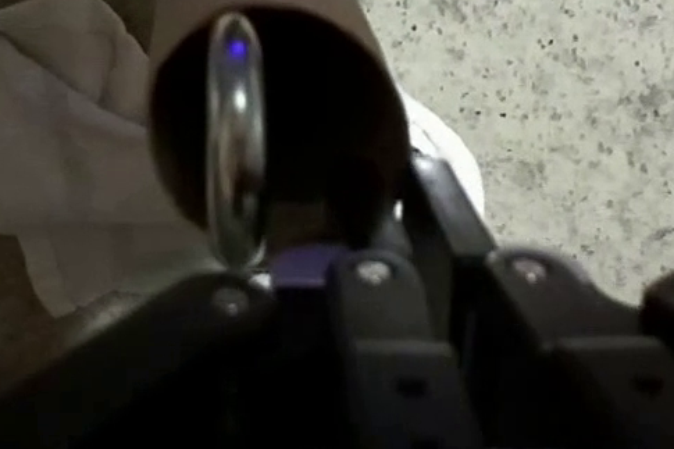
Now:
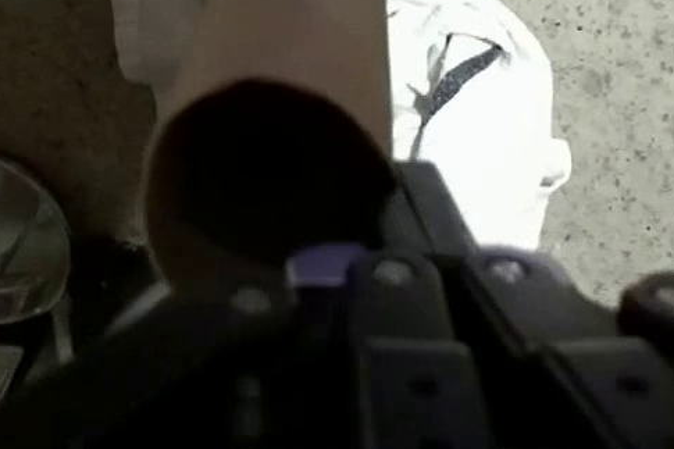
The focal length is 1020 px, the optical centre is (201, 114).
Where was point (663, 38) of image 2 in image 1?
[597, 116]
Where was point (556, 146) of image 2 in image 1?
hidden
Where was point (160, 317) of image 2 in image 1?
on the gripper
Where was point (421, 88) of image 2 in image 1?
hidden
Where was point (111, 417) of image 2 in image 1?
on the gripper
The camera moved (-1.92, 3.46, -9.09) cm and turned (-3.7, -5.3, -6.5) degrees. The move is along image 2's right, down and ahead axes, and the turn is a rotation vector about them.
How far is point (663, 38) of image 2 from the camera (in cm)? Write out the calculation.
Same point in image 1: (597, 116)
Lens distortion: small
With the camera's turn undone = (597, 116) rotated by (3.7, 5.3, 6.5) degrees = (711, 101)
Disparity in y = 101 - 38 = 63 px
Pixels from centre = 101 - 114 = -13 px
Depth = (focal length * move down - pixels from centre * move ahead) / disparity = (1020 * 3.46 - (-13) * (-9.09)) / 63 = (3529.2 - 118.17) / 63 = 3411.03 / 63 = 54.1 cm
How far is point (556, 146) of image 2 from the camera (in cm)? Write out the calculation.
Same point in image 1: hidden, so can't triangulate
Depth: about 57.2 cm
